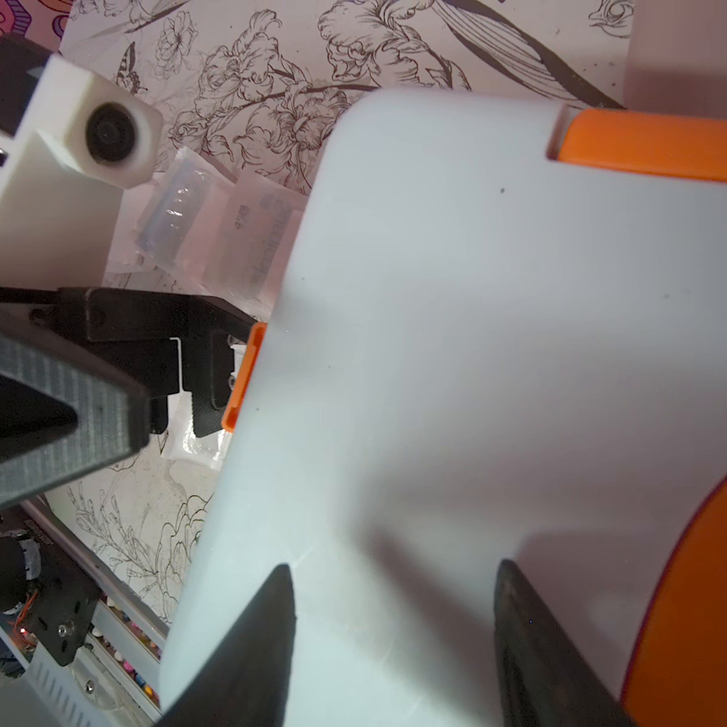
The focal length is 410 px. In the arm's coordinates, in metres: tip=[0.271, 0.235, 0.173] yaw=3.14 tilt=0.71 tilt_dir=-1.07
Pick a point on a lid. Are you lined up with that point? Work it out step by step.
Lid: at (483, 377)
Spot straight below the gripper: (413, 571)
Gap right in the image ≈ 0.020 m
Gap up in the image ≈ 0.047 m
Image right, in the arm's axes = (cos(yaw), sin(yaw)) = (cos(3.14), sin(3.14)) = (-1.000, 0.002)
Image up, in the arm's axes = (-sin(yaw), cos(yaw)) = (-0.002, -1.000)
Move = gap right * image right + gap up * image up = 0.020 * (-1.000, 0.002) + 0.047 * (-0.002, -1.000) = (-0.020, -0.047) m
Goal = tip + move = (0.271, 0.235) + (-0.020, -0.047) = (0.251, 0.188) m
Length of the move = sqrt((-0.020)^2 + (-0.047)^2) = 0.051 m
Lined up (within 0.02 m)? 0.051 >= 0.02, so no
